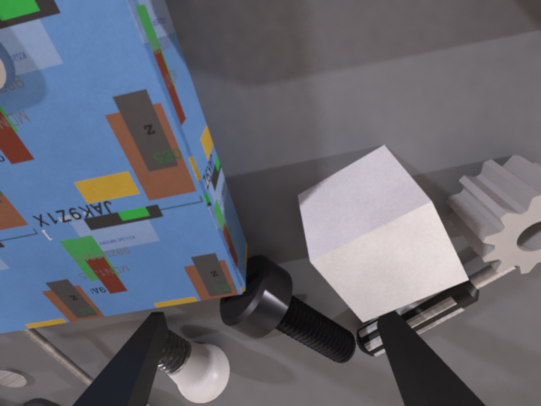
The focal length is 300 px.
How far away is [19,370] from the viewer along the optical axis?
18.0 centimetres

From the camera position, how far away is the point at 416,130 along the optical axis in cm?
10.4

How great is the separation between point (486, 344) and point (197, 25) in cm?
21.8

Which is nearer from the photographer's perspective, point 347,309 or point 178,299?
point 178,299

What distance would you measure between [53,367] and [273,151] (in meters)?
0.186

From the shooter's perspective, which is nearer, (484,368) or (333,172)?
(333,172)

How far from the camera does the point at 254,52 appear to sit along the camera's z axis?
0.292ft

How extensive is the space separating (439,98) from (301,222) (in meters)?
0.065

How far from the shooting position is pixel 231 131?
4.02 inches

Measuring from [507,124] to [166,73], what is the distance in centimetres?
11.0

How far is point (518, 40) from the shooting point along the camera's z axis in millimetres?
89

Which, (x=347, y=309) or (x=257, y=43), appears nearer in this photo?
(x=257, y=43)

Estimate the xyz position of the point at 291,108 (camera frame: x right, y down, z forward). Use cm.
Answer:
(0.7, -3.0, 9.8)

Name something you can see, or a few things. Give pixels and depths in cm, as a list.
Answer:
- screwdriver [430, 309]: 13.8 cm
- block [377, 237]: 8.3 cm
- gear [501, 213]: 9.5 cm
- coin [13, 377]: 18.0 cm
- bulb [194, 368]: 14.7 cm
- bolt [272, 306]: 11.2 cm

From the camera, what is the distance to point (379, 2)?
8.3 cm

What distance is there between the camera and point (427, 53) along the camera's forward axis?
0.090 metres

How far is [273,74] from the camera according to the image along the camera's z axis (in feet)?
0.304

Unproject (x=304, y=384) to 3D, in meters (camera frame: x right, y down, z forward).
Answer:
(0.022, 0.118, 0.198)
